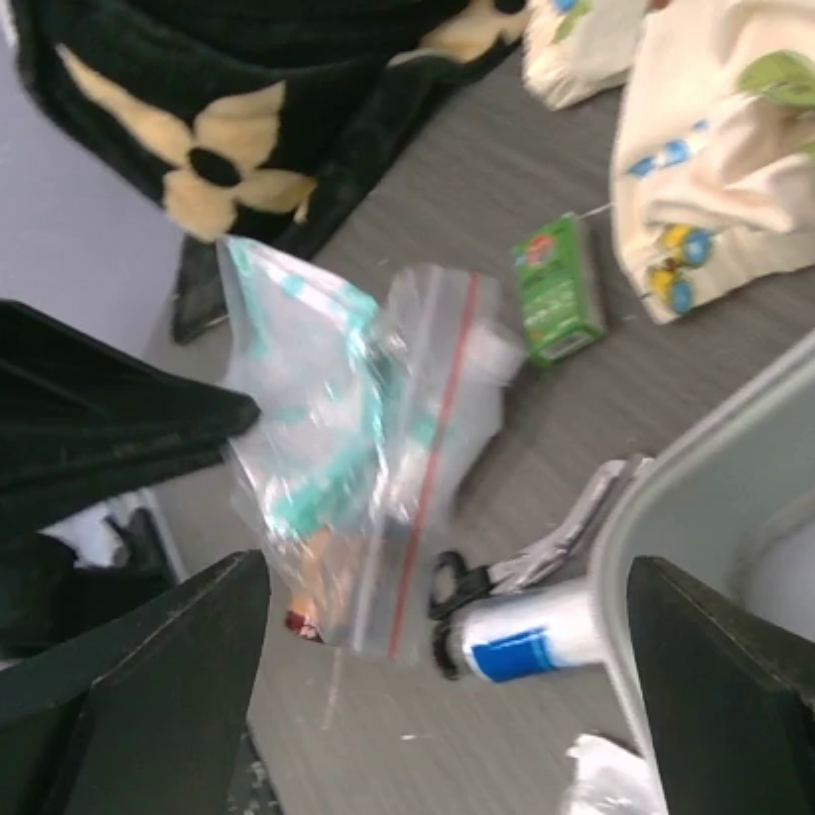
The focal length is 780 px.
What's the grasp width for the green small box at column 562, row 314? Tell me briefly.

Somewhere near 35 mm.

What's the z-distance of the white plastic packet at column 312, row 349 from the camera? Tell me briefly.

Roughly 194 mm.

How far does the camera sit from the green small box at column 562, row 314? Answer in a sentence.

It's about 339 mm away.

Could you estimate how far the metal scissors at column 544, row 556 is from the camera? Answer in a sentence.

The depth is 344 mm.

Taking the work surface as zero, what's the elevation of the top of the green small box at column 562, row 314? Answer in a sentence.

It reaches 19 mm.

